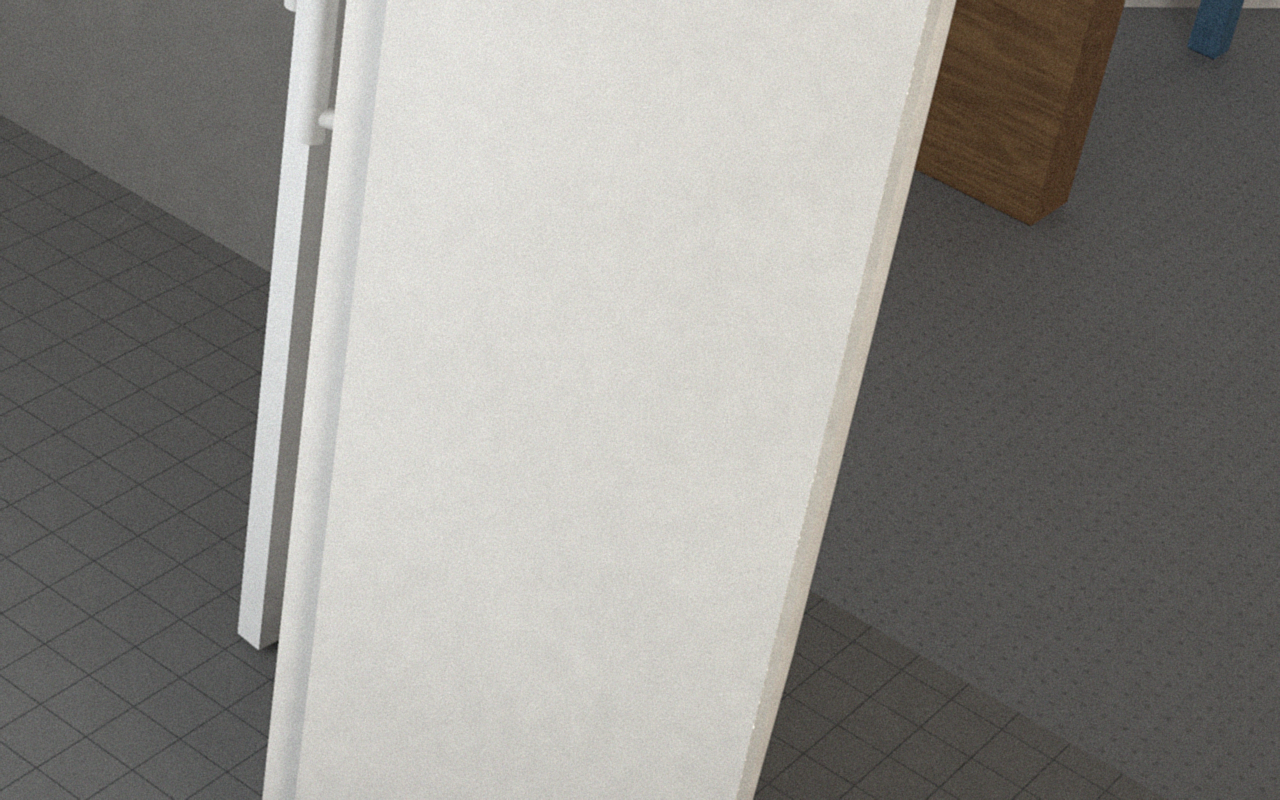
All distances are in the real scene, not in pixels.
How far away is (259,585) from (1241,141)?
2611 millimetres

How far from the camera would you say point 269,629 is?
3.760 ft

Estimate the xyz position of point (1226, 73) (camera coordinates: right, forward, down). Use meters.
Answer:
(0.808, 3.687, -0.450)

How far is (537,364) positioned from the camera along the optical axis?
2.863ft

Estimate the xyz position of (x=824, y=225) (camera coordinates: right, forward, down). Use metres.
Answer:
(0.057, 0.822, -0.054)

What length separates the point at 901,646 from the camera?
122.4 centimetres

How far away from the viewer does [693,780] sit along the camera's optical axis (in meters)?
0.95

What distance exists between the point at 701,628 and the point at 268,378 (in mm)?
249

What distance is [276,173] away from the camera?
282.8 cm

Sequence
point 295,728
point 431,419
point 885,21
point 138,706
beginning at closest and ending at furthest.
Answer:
point 885,21 → point 431,419 → point 295,728 → point 138,706

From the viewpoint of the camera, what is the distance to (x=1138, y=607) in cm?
265.6

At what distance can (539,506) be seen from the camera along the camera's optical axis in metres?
0.90

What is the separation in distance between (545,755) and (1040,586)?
175.2 centimetres

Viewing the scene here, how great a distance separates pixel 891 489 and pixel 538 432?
1.89 metres

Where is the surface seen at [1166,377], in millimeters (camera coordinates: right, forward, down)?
(594, 3017, -25)

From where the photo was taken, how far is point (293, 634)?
968 millimetres

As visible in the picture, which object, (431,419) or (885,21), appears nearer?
(885,21)

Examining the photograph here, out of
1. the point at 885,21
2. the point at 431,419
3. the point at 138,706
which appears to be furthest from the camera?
the point at 138,706

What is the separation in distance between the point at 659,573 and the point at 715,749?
0.08 m

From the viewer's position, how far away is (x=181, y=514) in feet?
4.00

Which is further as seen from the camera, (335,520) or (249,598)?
(249,598)

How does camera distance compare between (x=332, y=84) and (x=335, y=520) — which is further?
(x=332, y=84)

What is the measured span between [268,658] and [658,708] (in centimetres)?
26.8
